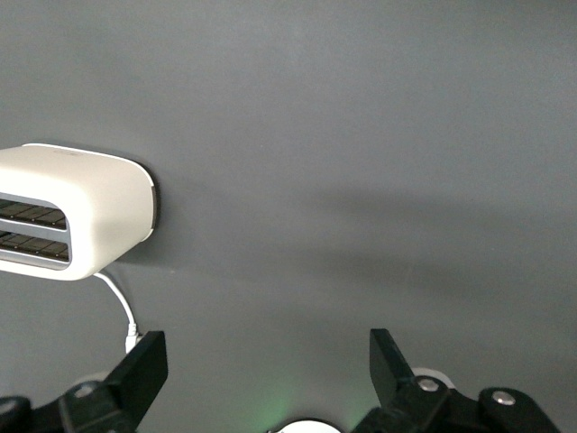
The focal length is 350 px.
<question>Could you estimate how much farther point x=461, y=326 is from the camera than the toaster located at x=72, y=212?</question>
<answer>The offset in depth of point x=461, y=326 relative to the toaster located at x=72, y=212 is 6.9 inches.</answer>
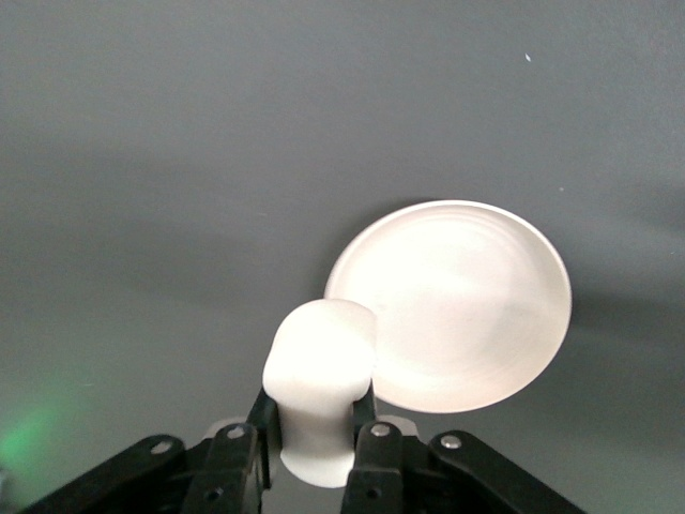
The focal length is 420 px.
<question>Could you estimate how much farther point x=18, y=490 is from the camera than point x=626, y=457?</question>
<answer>The offset in depth of point x=18, y=490 relative to point x=626, y=457 is 4.0 inches.</answer>
